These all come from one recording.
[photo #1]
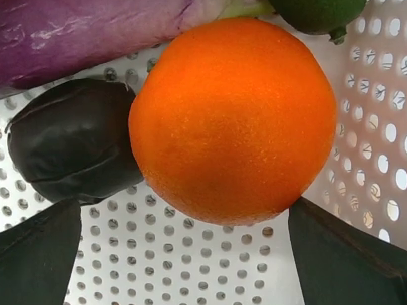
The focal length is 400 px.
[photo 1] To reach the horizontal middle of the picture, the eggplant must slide right.
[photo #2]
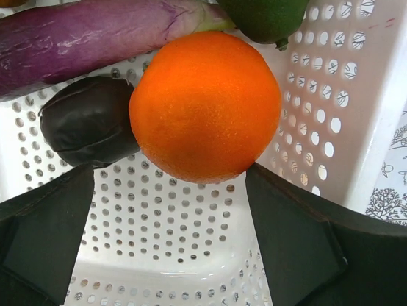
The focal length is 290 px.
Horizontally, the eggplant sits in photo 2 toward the left.
